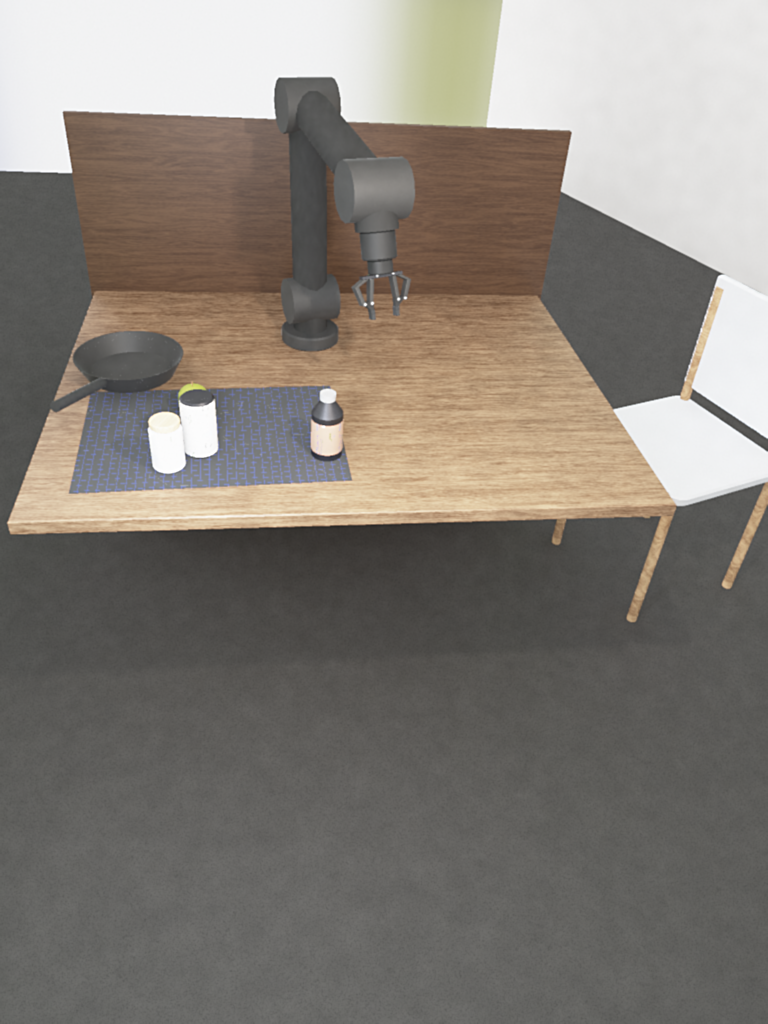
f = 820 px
From the camera, how far is the pan seen at (123, 364)? Tell me briefly. -> The depth is 1.88 meters.
Can you tell how far the can seen at (198, 423) is from the camera? Tell me briefly. -> Roughly 1.56 meters from the viewpoint.
What's the range from the camera to the jar seen at (166, 442)? Tell me briefly. -> It's about 1.52 meters away.
